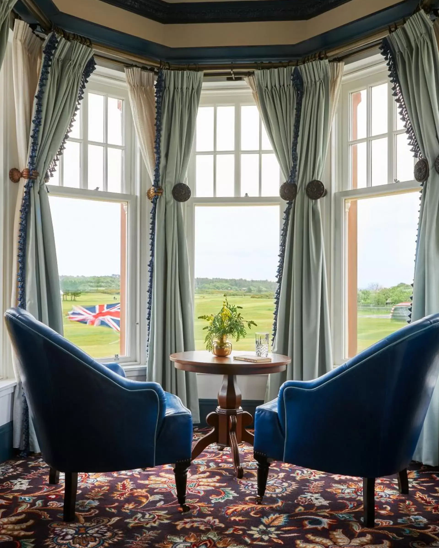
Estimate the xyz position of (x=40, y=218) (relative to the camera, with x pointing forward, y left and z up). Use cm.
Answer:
(385, 121, 38)

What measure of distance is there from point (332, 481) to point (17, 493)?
1.77 m

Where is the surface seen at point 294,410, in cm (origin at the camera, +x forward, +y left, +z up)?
(286, -37, -68)

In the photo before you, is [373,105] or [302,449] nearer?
[302,449]

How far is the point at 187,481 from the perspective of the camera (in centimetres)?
338

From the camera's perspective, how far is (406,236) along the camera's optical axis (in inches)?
163

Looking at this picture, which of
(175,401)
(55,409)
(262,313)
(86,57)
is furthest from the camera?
(262,313)

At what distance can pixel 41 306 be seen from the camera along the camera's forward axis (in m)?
3.83

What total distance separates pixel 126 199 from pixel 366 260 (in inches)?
78.1

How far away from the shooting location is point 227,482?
335 centimetres

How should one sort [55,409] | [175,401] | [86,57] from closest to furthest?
[55,409] < [175,401] < [86,57]

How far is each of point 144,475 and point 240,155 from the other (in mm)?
2668

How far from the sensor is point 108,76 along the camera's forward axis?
4572mm

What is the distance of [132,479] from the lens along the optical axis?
134 inches

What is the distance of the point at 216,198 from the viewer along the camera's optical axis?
15.7 ft

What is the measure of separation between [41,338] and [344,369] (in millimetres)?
1447

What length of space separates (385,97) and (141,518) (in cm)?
337

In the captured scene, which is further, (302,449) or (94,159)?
(94,159)

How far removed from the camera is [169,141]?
4.54m

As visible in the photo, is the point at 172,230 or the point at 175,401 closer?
the point at 175,401

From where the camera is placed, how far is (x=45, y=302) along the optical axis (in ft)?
12.6

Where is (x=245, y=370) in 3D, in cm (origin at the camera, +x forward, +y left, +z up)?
(346, -16, -58)

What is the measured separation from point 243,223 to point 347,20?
1784 mm
